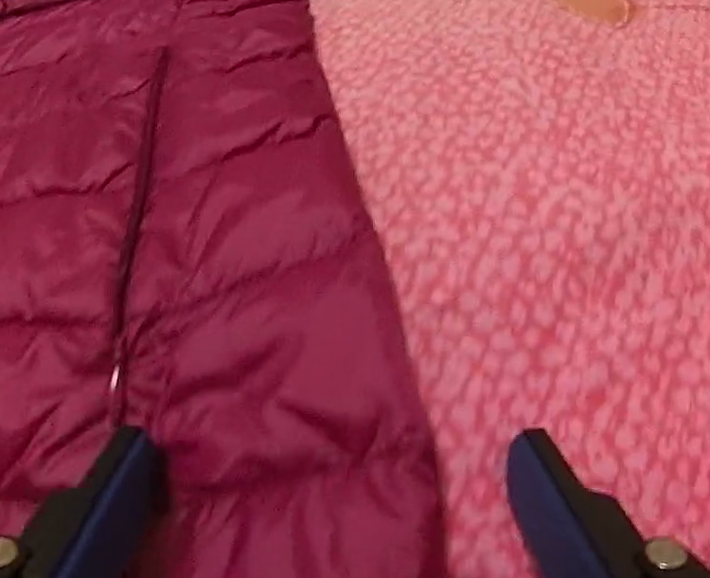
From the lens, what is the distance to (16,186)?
16.2 centimetres

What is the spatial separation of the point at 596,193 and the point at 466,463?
3.25 inches

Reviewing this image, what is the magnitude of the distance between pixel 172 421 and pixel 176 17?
0.175 metres

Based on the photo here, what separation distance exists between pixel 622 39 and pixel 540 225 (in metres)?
0.111

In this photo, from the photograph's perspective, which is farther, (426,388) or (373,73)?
(373,73)

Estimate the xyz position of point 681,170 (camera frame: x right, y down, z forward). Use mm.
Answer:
(96, -35, 149)

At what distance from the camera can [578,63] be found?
0.183 meters

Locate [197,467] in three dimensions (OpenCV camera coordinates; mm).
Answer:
(-32, 36, 111)

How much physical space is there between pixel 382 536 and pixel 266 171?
0.099 meters

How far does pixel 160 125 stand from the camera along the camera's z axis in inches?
6.77

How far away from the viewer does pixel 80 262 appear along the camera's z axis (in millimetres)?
141

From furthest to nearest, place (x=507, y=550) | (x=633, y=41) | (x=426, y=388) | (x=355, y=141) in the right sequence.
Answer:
(x=633, y=41), (x=355, y=141), (x=426, y=388), (x=507, y=550)

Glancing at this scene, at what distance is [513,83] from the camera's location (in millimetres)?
177

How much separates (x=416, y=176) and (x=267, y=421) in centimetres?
7.9

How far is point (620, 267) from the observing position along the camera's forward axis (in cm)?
13.2

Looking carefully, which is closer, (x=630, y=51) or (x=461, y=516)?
(x=461, y=516)

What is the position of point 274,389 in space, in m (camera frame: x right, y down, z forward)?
(-0.017, 0.021, 0.117)

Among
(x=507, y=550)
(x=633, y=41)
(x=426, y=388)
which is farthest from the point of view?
(x=633, y=41)

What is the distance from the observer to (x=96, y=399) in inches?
4.72

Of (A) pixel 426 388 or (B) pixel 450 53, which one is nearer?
(A) pixel 426 388

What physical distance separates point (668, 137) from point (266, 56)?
13.7 cm

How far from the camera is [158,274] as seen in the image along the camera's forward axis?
0.138 meters

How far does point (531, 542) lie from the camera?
3.68 inches
